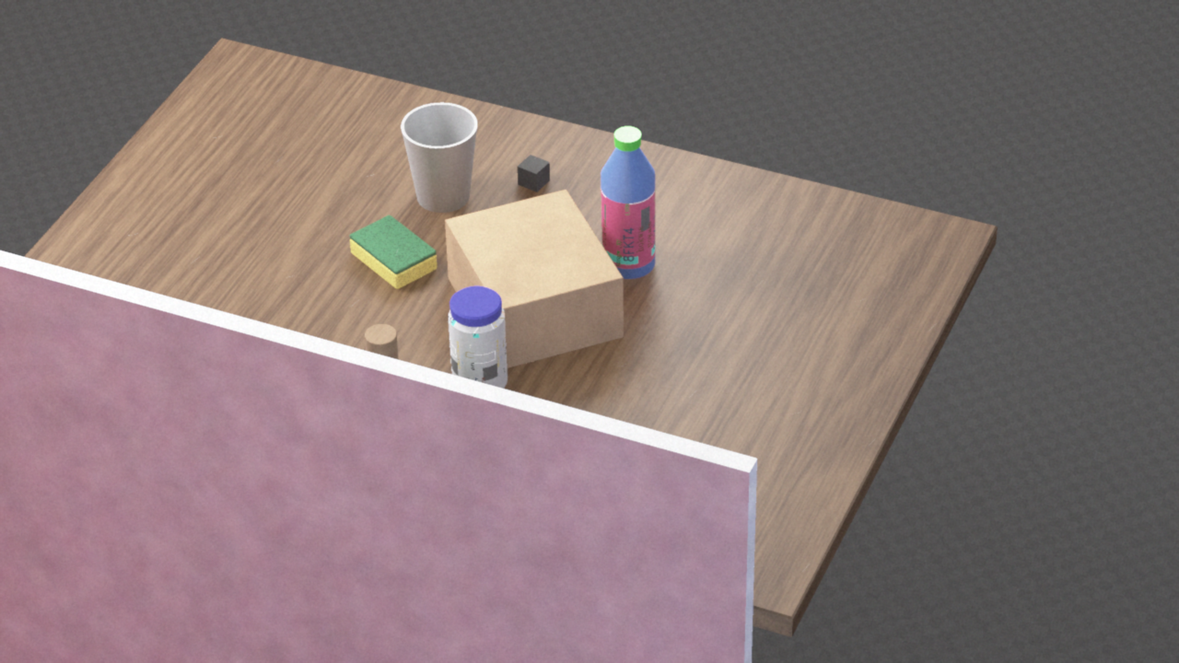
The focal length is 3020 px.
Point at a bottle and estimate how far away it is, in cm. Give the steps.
Pixel: (628, 206)
Opposite edges: (601, 202), (654, 202)
Size in the image = 654 - 601 = 53 px
True size ≈ 6.0 cm
Distance from the camera = focal length * true size / size in the image = 3020 * 6.0 / 53 = 341.9 cm
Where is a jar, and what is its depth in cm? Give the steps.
Pixel: (478, 336)
Opposite edges: (449, 339), (505, 336)
Size in the image = sqrt((505 - 449)^2 + (339 - 336)^2) = 56 px
True size ≈ 6.1 cm
Distance from the camera = focal length * true size / size in the image = 3020 * 6.1 / 56 = 329.0 cm
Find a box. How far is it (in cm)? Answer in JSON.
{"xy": [540, 274], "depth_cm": 337.8}
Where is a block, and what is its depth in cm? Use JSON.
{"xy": [533, 173], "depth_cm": 362.2}
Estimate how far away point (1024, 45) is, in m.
5.067
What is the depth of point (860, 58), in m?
5.046
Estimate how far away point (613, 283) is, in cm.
337.2
